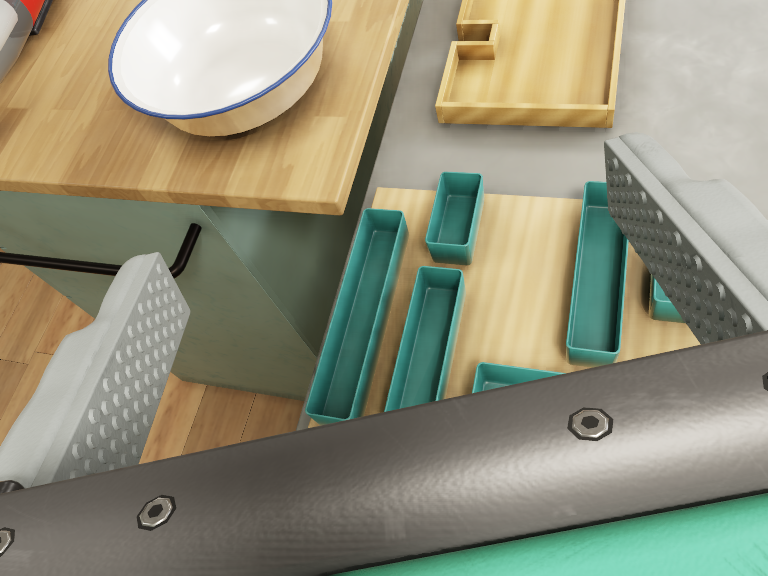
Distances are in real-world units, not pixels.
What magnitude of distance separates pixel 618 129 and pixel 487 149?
0.159 metres

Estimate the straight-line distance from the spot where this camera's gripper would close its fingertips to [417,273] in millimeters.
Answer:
532

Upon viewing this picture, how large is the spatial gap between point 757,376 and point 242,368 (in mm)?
1446

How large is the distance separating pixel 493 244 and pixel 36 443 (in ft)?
2.176

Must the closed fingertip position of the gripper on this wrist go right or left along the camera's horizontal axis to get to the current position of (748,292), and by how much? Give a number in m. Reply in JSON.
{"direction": "right", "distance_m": 0.056}

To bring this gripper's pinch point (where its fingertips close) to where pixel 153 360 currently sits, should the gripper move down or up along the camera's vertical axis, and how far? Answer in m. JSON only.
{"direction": "down", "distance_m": 0.031}

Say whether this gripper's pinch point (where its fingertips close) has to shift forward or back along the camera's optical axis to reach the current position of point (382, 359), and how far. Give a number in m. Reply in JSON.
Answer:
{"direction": "forward", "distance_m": 0.540}

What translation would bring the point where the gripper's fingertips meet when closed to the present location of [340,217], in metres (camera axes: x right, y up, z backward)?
(-0.088, 0.128, -1.158)

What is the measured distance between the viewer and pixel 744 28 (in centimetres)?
82.8

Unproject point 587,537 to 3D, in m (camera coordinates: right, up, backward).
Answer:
(0.019, -0.023, -0.060)

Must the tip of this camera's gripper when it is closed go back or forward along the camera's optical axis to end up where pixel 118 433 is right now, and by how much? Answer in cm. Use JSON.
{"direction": "back", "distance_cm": 3.7}

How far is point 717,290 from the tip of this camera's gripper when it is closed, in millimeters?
82

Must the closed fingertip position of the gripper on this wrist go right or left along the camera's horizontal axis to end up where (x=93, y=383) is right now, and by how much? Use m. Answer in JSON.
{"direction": "left", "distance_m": 0.055}

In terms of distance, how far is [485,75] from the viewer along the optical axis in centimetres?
87.4

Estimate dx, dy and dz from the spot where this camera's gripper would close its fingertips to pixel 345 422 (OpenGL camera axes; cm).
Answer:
(-0.5, -3.1, 8.4)

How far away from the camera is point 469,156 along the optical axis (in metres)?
0.823

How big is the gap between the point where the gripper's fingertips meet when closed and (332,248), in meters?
1.140

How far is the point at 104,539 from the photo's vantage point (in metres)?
0.075

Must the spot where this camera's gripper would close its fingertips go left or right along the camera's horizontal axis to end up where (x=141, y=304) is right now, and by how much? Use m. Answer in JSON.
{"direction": "left", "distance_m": 0.055}

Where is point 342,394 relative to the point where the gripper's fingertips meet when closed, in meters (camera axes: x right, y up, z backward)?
(-0.044, -0.127, -0.527)
